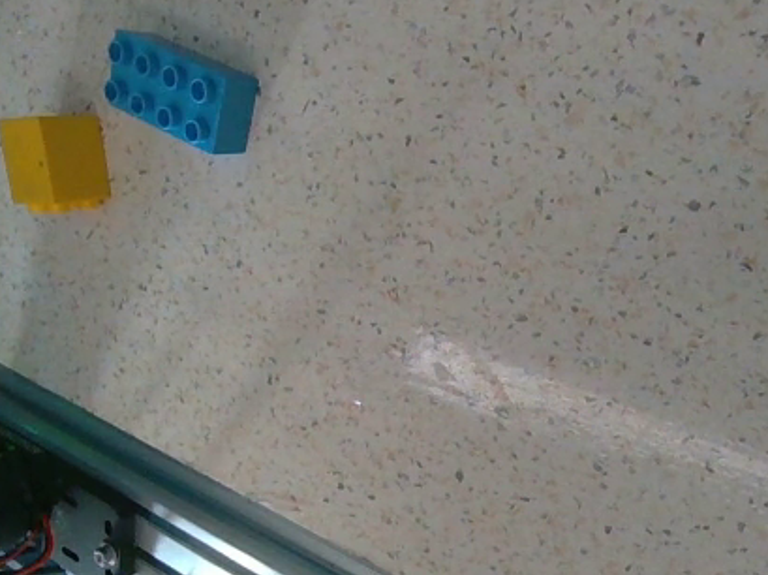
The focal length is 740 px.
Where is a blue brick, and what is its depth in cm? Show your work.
Location: (198, 100)
Edges: (164, 130), (195, 53)
Size in the image = √((195 - 164)² + (130 - 53)²) = 83 px
Real size ≈ 3.3 cm
Depth = focal length · real size / size in the image = 740 · 3.3 / 83 = 29.4 cm
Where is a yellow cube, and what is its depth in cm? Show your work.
Location: (57, 166)
Edges: (6, 169), (103, 155)
Size in the image = √((103 - 6)² + (169 - 155)²) = 98 px
Real size ≈ 4.3 cm
Depth = focal length · real size / size in the image = 740 · 4.3 / 98 = 32.5 cm
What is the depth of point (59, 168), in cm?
33.2
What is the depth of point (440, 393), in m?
0.293
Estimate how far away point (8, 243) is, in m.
0.411
